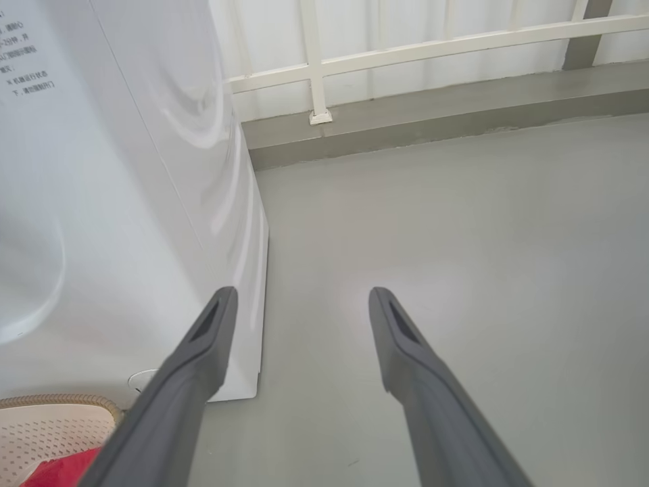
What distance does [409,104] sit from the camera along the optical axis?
122.1 cm

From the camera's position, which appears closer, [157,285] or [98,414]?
[157,285]

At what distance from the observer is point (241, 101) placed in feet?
4.060

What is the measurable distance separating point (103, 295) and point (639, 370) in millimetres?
721

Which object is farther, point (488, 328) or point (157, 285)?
point (488, 328)

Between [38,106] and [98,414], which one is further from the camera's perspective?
[98,414]

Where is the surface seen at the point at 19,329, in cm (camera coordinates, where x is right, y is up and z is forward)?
(-35.9, -9.9, 34.3)

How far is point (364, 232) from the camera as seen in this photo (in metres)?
0.815

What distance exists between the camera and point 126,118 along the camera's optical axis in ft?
0.795

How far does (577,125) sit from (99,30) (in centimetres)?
129.7

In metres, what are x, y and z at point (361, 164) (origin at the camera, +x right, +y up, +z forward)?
(0.112, 0.248, 1.087)

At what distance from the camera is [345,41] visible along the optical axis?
44.60 inches

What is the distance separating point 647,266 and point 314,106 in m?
0.967

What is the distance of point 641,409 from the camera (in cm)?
45.2

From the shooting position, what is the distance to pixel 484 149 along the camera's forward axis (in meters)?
1.060

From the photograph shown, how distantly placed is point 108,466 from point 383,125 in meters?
1.157

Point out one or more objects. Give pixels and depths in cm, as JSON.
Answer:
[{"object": "white railing", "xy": [320, 63], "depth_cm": 110.0}]

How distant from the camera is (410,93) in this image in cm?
131.5
